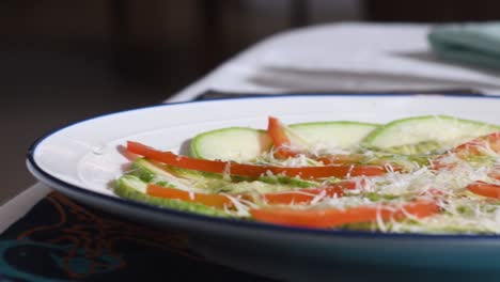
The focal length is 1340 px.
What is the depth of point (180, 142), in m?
0.554
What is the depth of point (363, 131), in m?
0.586
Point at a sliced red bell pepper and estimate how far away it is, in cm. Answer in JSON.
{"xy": [251, 169], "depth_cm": 49.3}
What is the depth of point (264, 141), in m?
0.558
